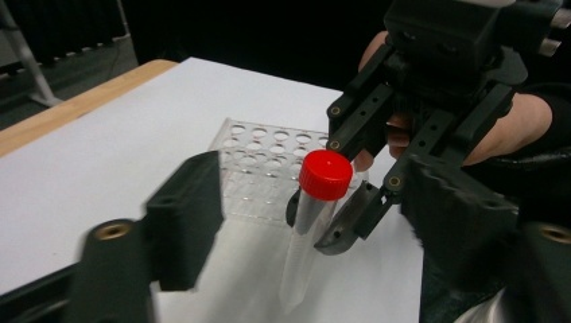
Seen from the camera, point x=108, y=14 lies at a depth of 2.158 m.
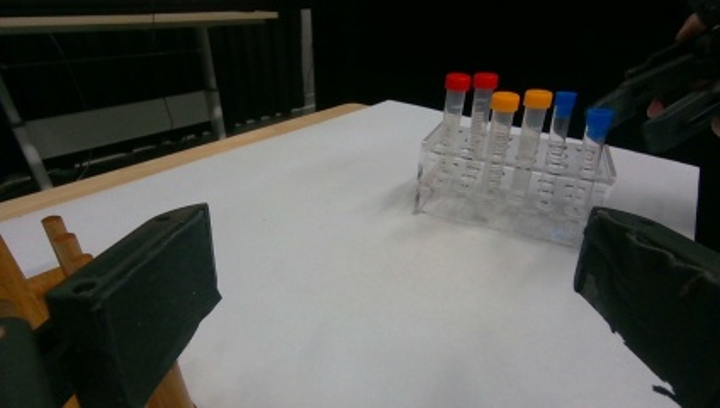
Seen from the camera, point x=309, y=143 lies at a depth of 0.534 m.
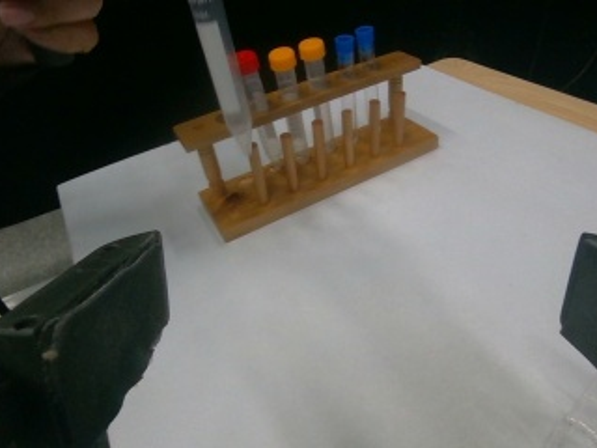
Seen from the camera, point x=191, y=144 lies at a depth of 0.327 m.
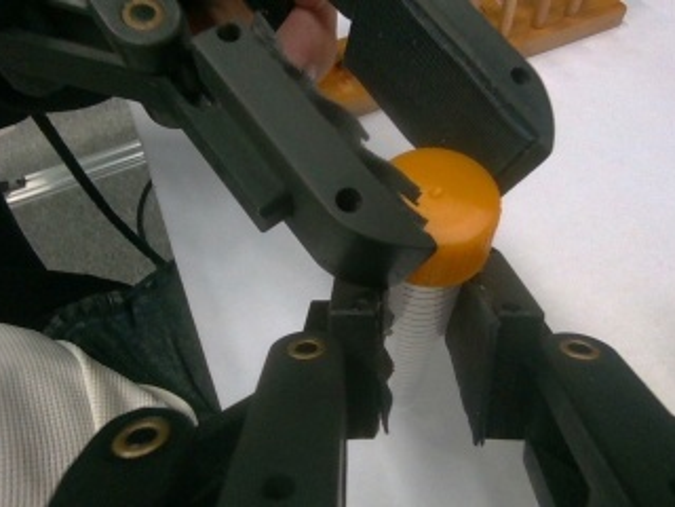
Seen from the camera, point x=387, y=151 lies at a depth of 0.285 m.
